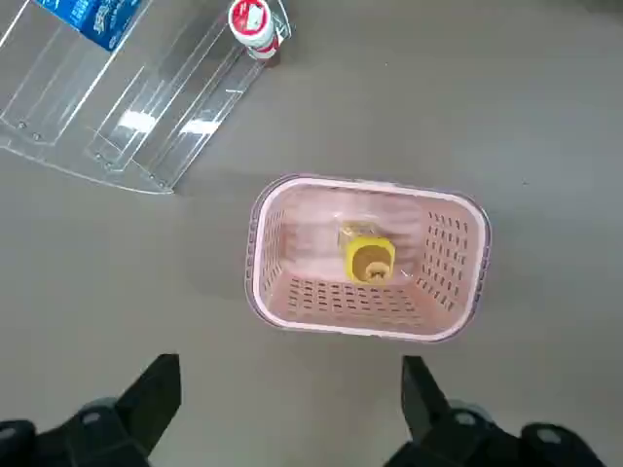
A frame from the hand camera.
Moving straight along its axis, the tool tip reaches the level of the blue packet at (102, 19) after 23.2 centimeters.
In the left-right direction, the blue packet at (102, 19) is displaced from the claw by 19.8 centimeters left.
